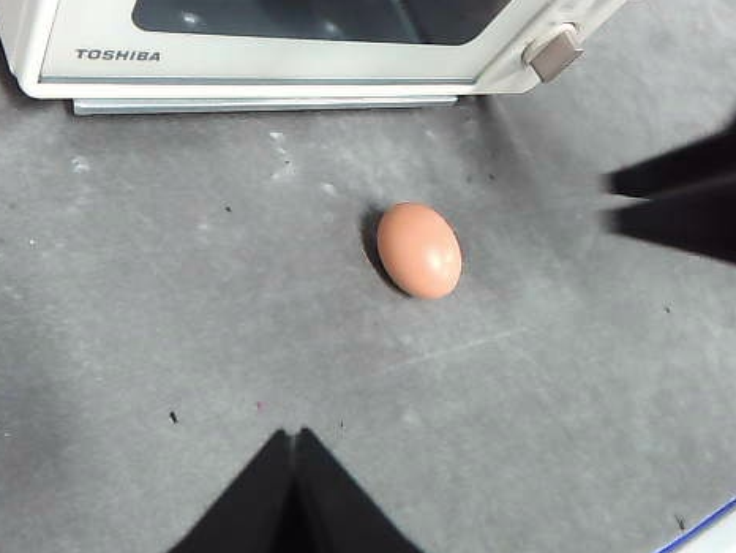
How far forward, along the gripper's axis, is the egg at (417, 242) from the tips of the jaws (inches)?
11.2 inches
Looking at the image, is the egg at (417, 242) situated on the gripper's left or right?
right
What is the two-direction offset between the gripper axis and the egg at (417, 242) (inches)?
2.7 inches right, 2.1 inches down
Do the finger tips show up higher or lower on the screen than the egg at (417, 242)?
lower
